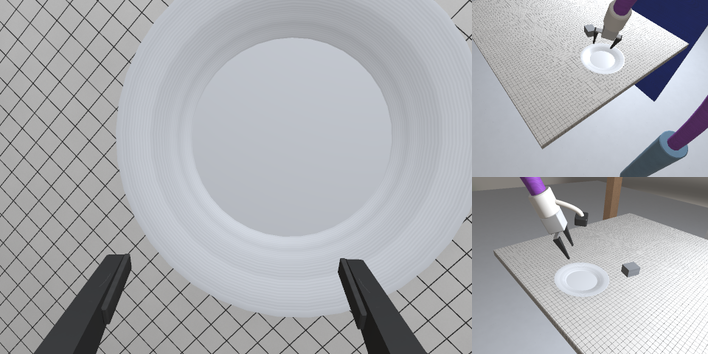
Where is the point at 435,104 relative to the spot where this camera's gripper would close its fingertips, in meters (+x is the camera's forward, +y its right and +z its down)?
(0.081, 0.104, -0.064)

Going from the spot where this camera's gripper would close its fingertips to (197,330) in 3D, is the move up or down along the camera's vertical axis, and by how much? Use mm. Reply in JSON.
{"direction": "down", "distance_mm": 71}

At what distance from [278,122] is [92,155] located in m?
0.122

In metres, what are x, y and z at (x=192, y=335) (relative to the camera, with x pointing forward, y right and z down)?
(0.241, -0.028, 0.100)

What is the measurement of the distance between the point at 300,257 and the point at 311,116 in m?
0.081

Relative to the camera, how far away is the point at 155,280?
243mm

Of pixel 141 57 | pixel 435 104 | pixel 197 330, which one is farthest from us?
pixel 197 330

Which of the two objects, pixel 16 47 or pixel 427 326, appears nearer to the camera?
pixel 427 326

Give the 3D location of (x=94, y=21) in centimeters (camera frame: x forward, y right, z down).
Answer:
(24.1, -9.0, -9.9)

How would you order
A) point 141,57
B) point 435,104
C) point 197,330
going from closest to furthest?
1. point 435,104
2. point 141,57
3. point 197,330

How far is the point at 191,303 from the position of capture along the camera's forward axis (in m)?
0.240

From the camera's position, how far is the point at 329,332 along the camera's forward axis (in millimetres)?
225

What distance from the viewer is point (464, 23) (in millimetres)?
203

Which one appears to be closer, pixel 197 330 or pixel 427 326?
pixel 427 326

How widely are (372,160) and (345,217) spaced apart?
35 millimetres

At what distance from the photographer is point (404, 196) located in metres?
0.205

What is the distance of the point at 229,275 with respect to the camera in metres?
0.221

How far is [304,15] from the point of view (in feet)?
0.687

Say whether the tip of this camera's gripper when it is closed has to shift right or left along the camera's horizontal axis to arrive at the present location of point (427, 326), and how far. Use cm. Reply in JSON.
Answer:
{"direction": "right", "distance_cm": 10.9}

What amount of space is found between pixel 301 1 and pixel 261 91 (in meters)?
0.052

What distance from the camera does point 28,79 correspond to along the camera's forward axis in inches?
9.91

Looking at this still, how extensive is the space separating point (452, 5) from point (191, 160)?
0.167 metres

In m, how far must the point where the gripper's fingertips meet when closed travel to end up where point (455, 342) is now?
0.170

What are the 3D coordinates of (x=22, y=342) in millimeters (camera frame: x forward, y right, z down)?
(264, -148, 115)

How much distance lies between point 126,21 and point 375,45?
0.489 ft

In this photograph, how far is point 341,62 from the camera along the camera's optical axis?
0.212 metres
